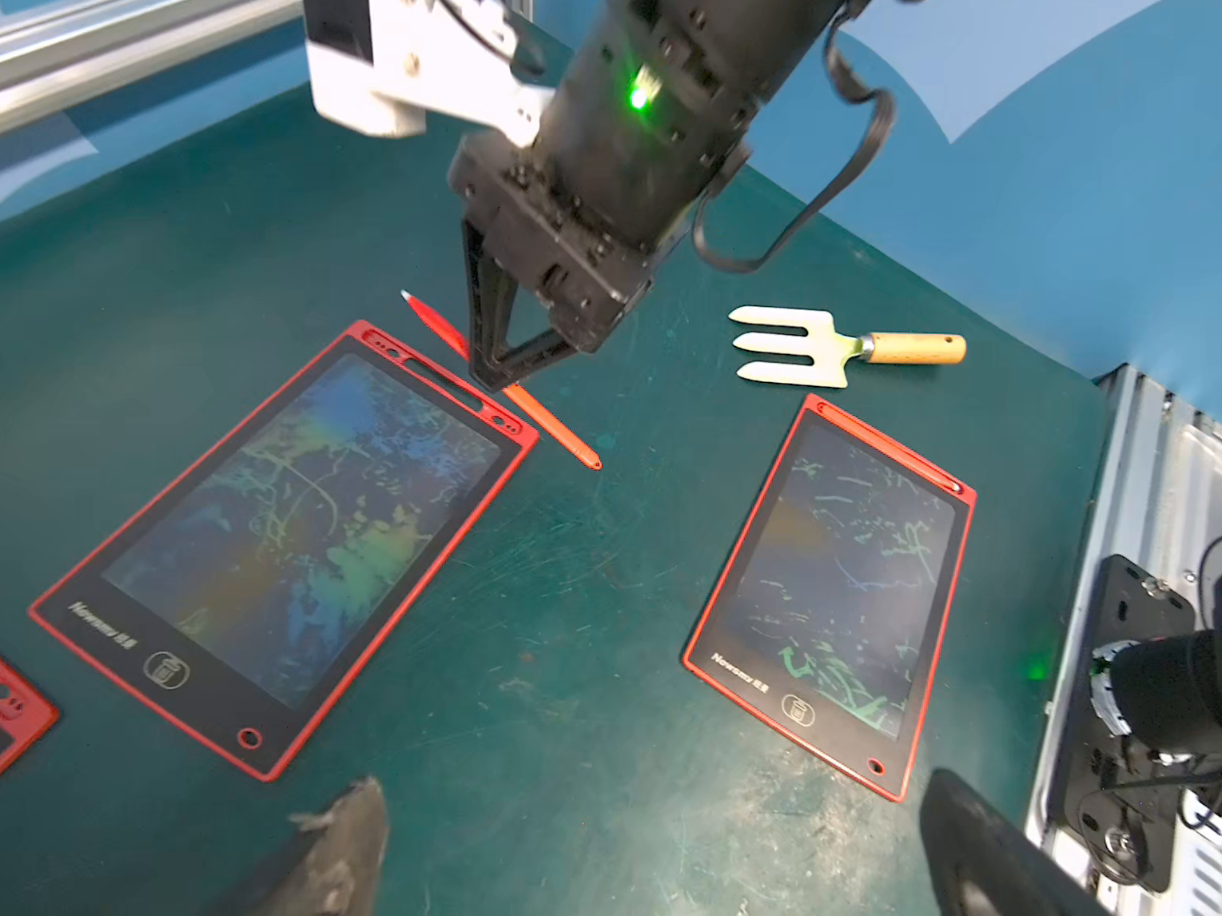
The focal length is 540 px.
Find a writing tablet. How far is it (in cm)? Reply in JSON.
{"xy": [286, 539], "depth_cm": 29.0}
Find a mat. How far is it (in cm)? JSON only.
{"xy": [559, 620], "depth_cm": 30.3}
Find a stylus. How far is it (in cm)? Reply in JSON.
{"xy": [552, 425], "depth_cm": 35.1}
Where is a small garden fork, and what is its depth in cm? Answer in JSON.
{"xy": [809, 348], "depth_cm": 42.2}
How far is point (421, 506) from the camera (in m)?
0.31
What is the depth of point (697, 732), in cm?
29.3
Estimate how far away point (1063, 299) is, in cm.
48.7
